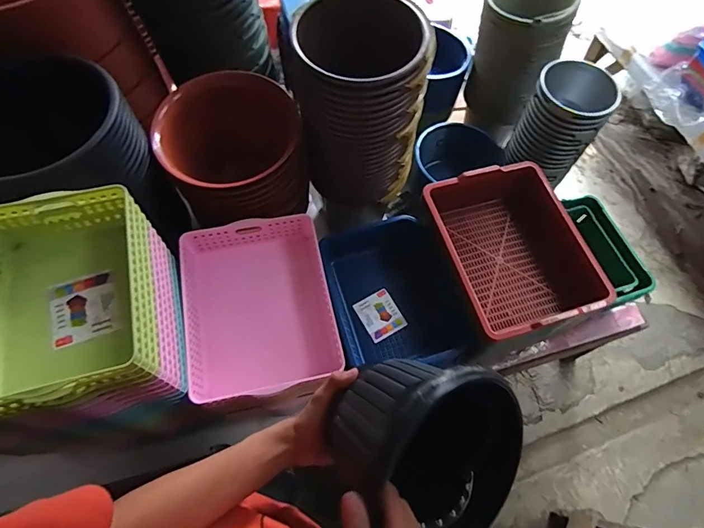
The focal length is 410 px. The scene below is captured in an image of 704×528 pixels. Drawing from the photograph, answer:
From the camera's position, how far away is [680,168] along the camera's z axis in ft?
6.382

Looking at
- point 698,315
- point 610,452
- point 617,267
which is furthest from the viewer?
point 698,315

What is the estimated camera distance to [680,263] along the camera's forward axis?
1.728 meters

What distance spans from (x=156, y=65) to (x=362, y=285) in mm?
739

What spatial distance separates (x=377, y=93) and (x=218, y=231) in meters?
0.407

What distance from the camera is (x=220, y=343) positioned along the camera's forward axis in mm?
870

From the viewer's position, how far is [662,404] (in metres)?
1.498

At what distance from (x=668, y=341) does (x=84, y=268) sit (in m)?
1.914

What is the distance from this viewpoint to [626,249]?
114.1 centimetres

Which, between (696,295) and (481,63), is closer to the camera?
(481,63)

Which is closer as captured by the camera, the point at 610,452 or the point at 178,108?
the point at 178,108

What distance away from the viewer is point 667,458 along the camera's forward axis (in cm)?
139.5

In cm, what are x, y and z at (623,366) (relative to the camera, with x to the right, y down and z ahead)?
(104.3, 39.4, 153.6)

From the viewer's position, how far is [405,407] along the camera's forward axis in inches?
15.75

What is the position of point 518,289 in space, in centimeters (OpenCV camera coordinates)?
(38.8, 5.9, 93.5)

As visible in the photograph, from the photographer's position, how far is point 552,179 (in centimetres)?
118.2

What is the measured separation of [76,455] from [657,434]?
1775mm

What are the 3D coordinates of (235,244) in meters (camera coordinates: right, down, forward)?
(-0.244, -0.041, 0.856)

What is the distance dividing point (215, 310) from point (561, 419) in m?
1.287

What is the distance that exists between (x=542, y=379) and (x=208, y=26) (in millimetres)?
1540

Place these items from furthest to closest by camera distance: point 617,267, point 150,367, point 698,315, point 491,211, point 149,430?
point 698,315, point 617,267, point 491,211, point 149,430, point 150,367

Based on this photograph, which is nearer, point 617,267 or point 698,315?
point 617,267

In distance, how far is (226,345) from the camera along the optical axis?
2.862ft
